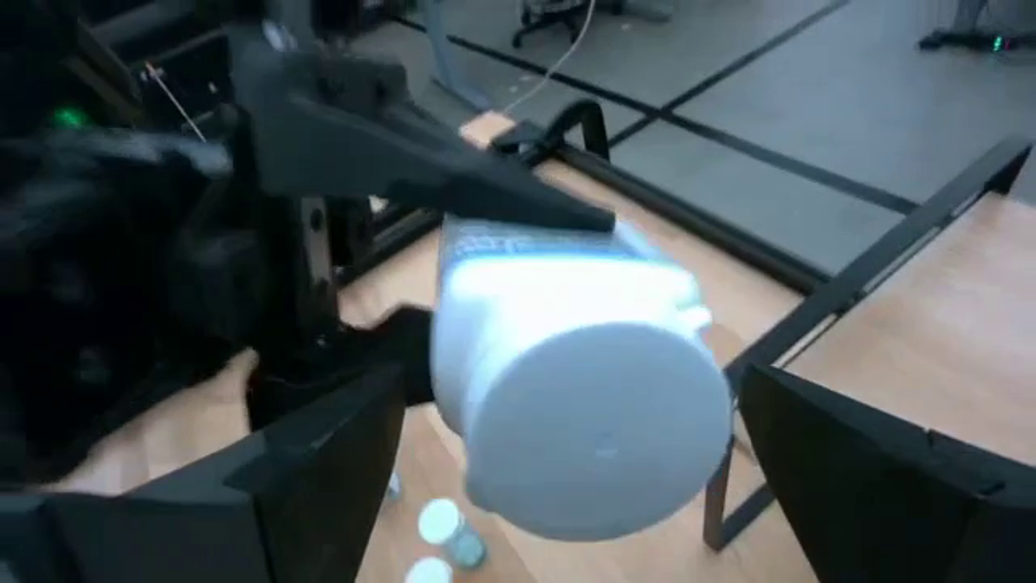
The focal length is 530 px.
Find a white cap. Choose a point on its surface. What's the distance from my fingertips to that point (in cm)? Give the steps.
Where the fingertips would meet: at (571, 384), depth ≈ 10.9 cm
White cap: at (441, 520), depth ≈ 31.2 cm
Ahead = object depth - fingertip depth = 31.2 - 10.9 = 20.3 cm
Right of the fingertips ≈ -5.8 cm
Down from the fingertips ≈ 11.6 cm
Straight-line distance = sqrt(ahead^2 + right^2 + down^2) = sqrt(20.3^2 + (-5.8)^2 + 11.6^2) = 24.1 cm
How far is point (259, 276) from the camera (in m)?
0.136
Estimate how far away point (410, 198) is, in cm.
12.0
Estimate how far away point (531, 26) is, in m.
3.140
